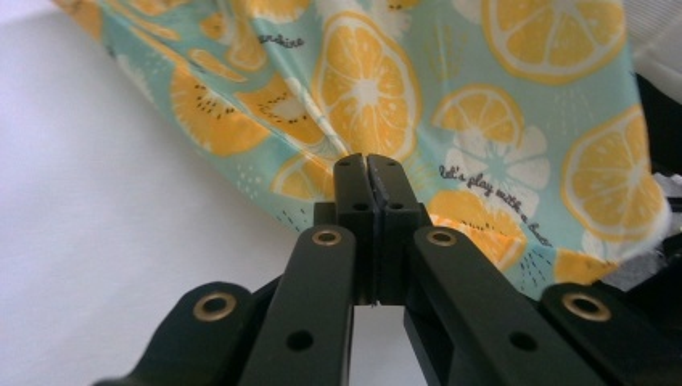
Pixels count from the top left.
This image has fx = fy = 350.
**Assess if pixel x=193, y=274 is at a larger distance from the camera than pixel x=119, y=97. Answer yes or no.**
no

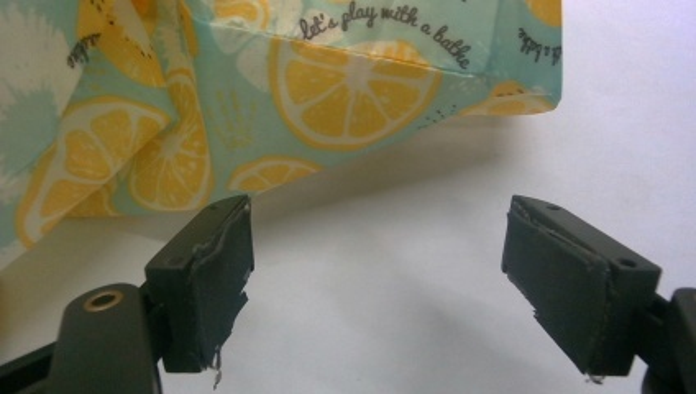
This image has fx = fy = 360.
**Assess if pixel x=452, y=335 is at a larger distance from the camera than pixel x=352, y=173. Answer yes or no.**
no

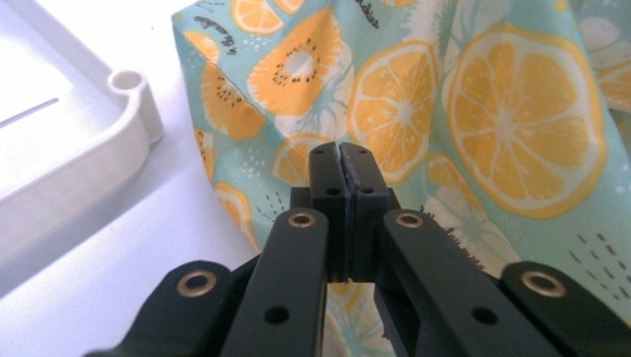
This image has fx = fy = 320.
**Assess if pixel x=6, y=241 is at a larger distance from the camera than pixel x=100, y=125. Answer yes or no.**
no

